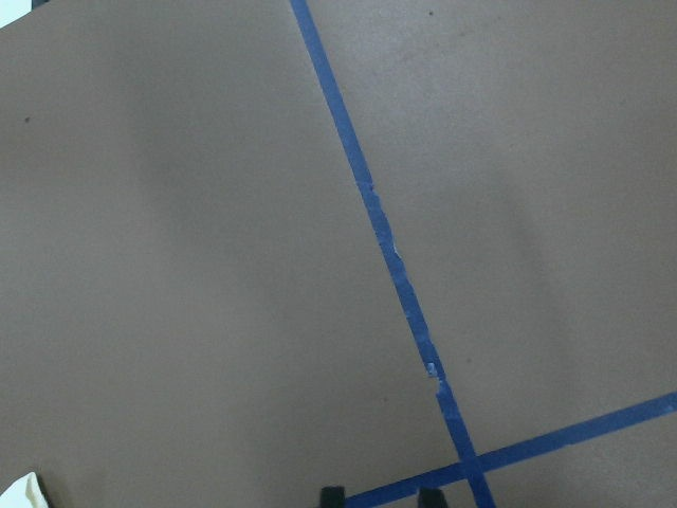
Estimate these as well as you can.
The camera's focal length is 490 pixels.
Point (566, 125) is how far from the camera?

around 29.1cm

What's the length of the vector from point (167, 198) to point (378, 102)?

around 15.6cm

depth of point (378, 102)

around 31.3cm

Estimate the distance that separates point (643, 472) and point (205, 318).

around 27.3cm

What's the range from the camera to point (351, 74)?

around 31.8cm

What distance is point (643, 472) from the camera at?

around 26.9cm

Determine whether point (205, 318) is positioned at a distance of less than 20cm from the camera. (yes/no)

no

